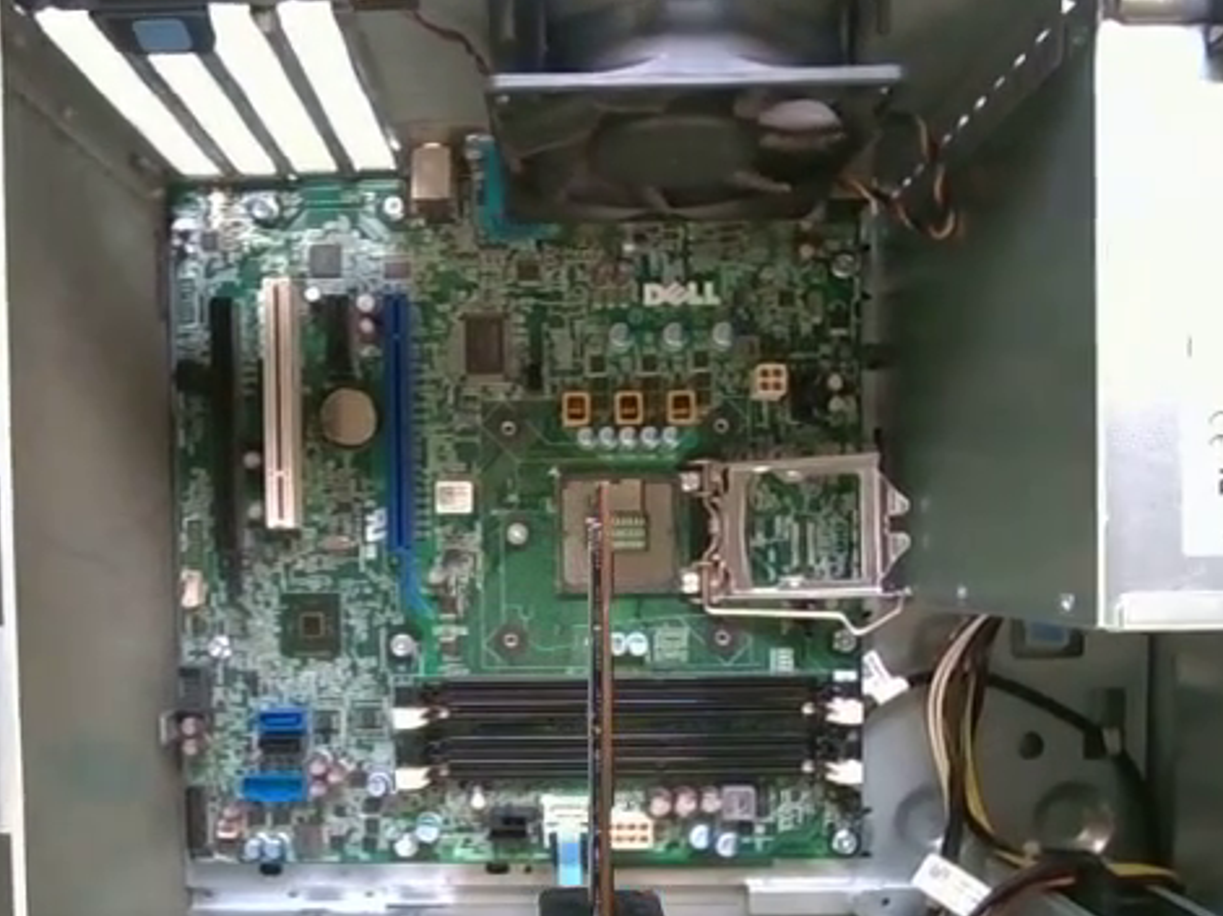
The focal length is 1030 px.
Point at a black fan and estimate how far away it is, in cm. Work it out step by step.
Pixel: (657, 110)
Opposite edges: (493, 96), (888, 91)
Size in the image = sqrt((888 - 493)**2 + (96 - 91)**2) = 395 px
Real size ~ 8.6 cm
Distance from the camera = focal length * real size / size in the image = 1030 * 8.6 / 395 = 22.4 cm
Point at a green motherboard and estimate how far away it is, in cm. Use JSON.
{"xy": [383, 552], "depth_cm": 36.7}
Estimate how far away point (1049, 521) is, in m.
0.242
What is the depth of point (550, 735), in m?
0.362
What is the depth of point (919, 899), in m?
0.366
